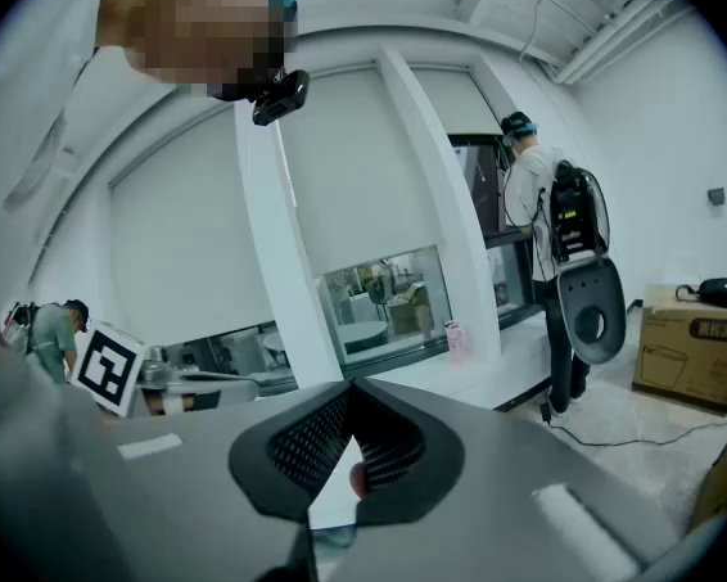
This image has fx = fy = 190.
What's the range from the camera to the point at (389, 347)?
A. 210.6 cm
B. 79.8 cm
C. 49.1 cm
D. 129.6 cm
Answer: D
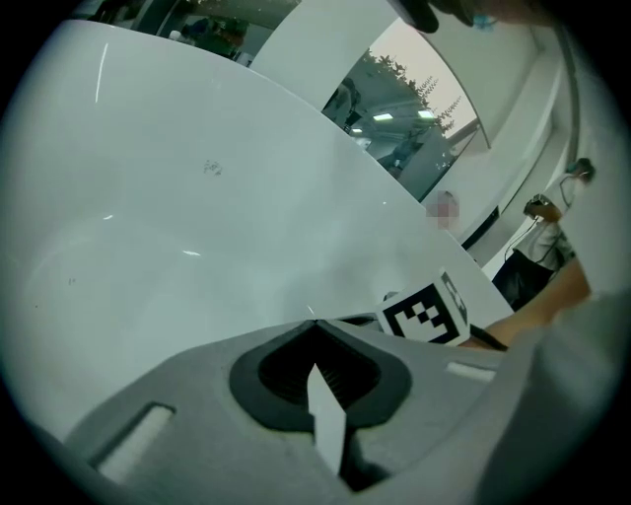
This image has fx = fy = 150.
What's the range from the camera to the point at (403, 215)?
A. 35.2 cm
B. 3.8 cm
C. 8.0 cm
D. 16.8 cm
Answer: A
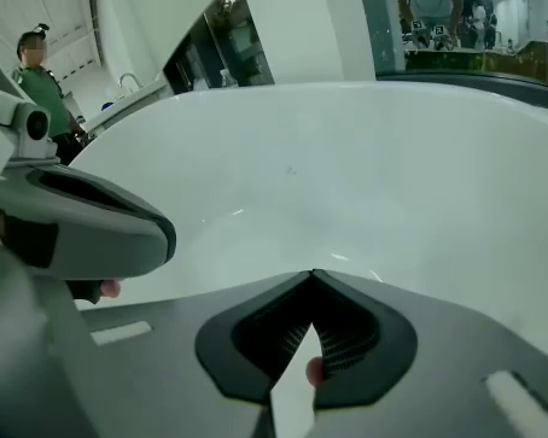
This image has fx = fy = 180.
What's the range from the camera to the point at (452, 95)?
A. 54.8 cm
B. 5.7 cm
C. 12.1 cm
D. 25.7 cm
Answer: C
